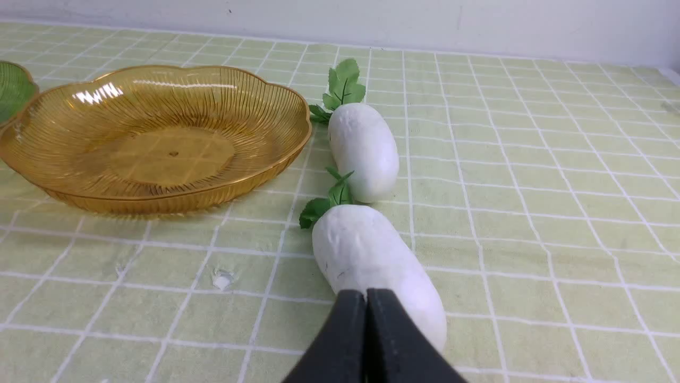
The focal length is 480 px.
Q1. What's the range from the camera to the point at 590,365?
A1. Close to 278 mm.

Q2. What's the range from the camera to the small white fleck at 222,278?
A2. Close to 319 mm.

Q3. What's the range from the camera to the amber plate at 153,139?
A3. Close to 460 mm.

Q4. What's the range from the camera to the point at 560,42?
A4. Close to 718 mm.

